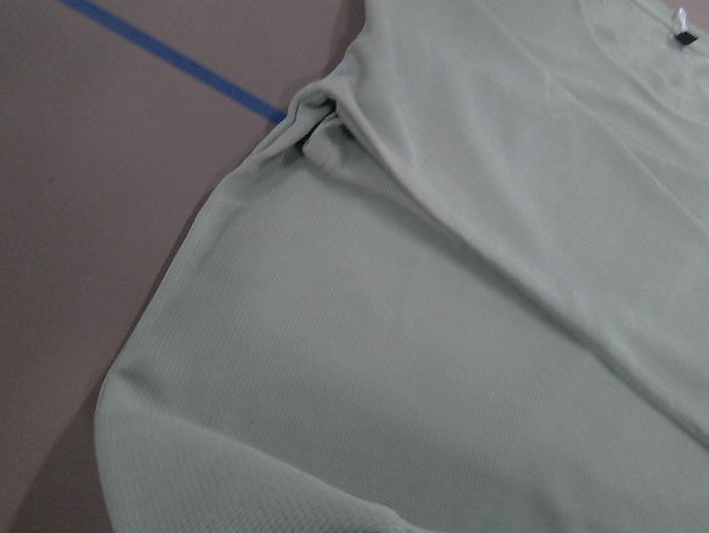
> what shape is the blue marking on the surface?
a straight, narrow strip
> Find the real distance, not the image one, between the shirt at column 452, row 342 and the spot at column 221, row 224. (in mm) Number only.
154
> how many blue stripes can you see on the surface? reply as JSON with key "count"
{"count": 1}
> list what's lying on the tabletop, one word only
garment
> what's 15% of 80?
it's 12
